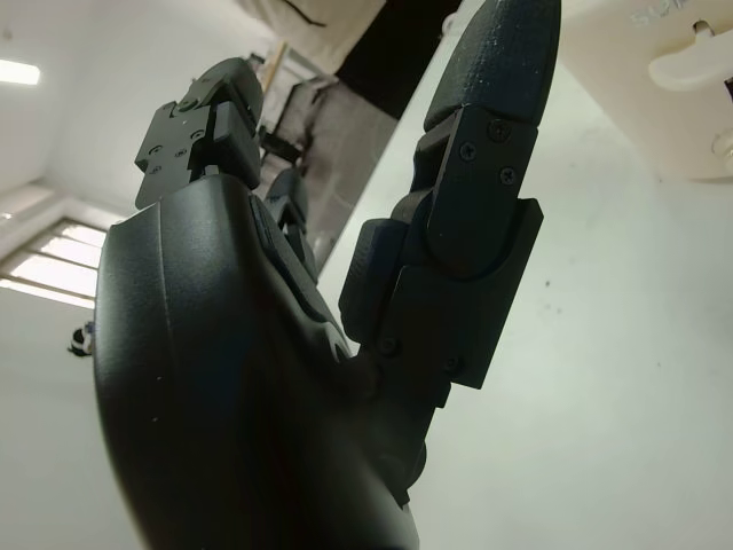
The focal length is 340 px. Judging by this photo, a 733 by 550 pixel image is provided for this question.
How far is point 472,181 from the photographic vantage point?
0.074 metres

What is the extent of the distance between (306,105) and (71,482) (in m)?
3.551

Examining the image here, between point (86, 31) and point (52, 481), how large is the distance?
147.42 inches

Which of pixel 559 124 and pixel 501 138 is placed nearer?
pixel 501 138

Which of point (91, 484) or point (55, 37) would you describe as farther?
point (55, 37)

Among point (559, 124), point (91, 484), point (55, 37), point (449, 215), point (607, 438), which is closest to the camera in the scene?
point (449, 215)

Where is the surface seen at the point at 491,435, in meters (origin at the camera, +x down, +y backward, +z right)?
(0.142, -0.285, 0.113)

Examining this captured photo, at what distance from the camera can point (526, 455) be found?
0.255 meters

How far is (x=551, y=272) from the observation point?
28.8cm

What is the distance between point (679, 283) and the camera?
8.24 inches

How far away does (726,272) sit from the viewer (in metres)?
0.190

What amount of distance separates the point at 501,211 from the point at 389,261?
26 millimetres

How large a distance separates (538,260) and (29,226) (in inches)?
181.15

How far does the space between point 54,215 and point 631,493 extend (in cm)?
484.4

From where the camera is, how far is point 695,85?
12.3 cm

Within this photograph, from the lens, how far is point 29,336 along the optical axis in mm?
2298

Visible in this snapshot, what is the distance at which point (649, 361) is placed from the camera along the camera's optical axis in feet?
0.686

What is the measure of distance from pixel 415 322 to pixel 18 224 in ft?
14.942

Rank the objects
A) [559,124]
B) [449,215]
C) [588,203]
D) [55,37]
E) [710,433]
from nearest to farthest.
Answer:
[449,215] → [710,433] → [588,203] → [559,124] → [55,37]

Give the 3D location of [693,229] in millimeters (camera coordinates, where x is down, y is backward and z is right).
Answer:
(-23, -212, 213)

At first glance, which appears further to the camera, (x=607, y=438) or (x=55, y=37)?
(x=55, y=37)

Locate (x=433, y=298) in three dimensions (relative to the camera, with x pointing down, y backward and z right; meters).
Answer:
(0.007, -0.075, 0.017)

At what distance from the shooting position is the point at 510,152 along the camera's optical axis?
7.4cm
